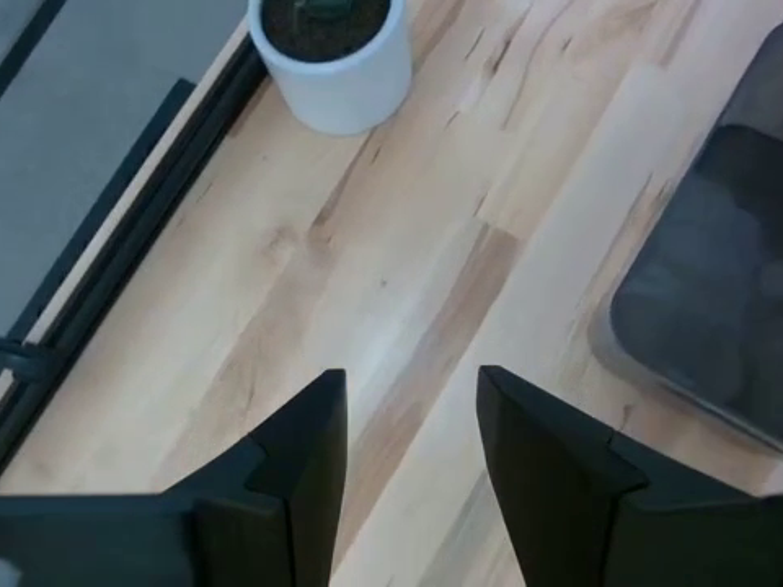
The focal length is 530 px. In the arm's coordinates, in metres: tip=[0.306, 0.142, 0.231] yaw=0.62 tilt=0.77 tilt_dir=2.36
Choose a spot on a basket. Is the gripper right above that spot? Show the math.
Basket: at (765, 279)
Where the gripper would land: (441, 479)
Gap right in the picture ≈ 0.197 m
Gap up in the picture ≈ 0.107 m
Picture right, in the arm's axes = (cos(yaw), sin(yaw)) = (cos(0.62), sin(0.62)) = (0.814, 0.581)
Picture up, in the arm's axes = (-sin(yaw), cos(yaw)) = (-0.581, 0.814)
Move = gap right × picture right + gap up × picture up = 0.197 × (0.814, 0.581) + 0.107 × (-0.581, 0.814) = (0.098, 0.202) m
Goal = tip + move = (0.306, 0.142) + (0.098, 0.202) = (0.404, 0.344) m
Length of the move = √(0.098² + 0.202²) = 0.225 m
Lined up (within 0.02 m)? 0.225 ≥ 0.02, so no
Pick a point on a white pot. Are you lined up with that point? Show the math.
White pot: at (331, 48)
Where the gripper would land: (441, 479)
Gap right in the picture ≈ -0.046 m
Gap up in the picture ≈ 0.233 m
Picture right, in the arm's axes = (cos(yaw), sin(yaw)) = (cos(0.62), sin(0.62)) = (0.814, 0.581)
Picture up, in the arm's axes = (-sin(yaw), cos(yaw)) = (-0.581, 0.814)
Move = gap right × picture right + gap up × picture up = -0.046 × (0.814, 0.581) + 0.233 × (-0.581, 0.814) = (-0.173, 0.163) m
Goal = tip + move = (0.306, 0.142) + (-0.173, 0.163) = (0.133, 0.305) m
Length of the move = √((-0.173)² + 0.163²) = 0.238 m
Lined up (within 0.02 m)? 0.238 ≥ 0.02, so no
